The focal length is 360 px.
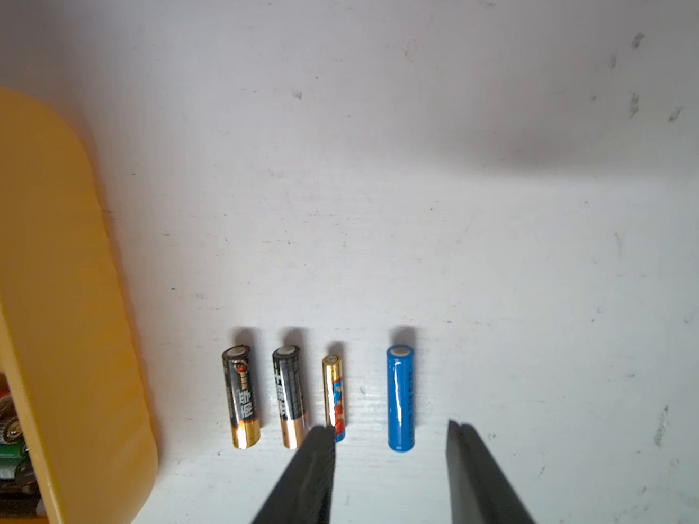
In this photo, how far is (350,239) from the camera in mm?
175

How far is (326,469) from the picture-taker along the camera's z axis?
0.330 feet

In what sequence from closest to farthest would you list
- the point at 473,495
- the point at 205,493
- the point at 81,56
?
the point at 473,495 → the point at 81,56 → the point at 205,493

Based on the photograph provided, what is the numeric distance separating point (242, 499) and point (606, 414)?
20.4 cm

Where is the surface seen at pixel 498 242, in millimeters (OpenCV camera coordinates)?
(71, -9, 162)

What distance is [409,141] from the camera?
0.526ft

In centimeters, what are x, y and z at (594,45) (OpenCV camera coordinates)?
(10.5, -8.6, 13.8)

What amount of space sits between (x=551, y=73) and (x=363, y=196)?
9.7cm

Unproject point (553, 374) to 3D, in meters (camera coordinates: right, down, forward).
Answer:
(0.102, 0.052, 0.171)

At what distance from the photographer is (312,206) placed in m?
0.175

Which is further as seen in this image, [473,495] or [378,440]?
[378,440]

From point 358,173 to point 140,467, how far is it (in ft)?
0.579

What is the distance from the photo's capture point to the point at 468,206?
16.1cm

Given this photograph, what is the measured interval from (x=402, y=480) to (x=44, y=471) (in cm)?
15.5

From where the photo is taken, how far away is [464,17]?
145 mm

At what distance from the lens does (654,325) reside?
0.157 m

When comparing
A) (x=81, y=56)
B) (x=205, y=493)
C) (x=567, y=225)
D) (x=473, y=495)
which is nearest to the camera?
(x=473, y=495)

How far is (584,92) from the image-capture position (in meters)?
0.142

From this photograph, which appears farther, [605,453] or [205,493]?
[205,493]

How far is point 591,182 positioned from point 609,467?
137mm

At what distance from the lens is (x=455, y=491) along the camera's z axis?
87 mm

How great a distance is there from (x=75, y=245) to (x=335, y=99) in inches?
5.15
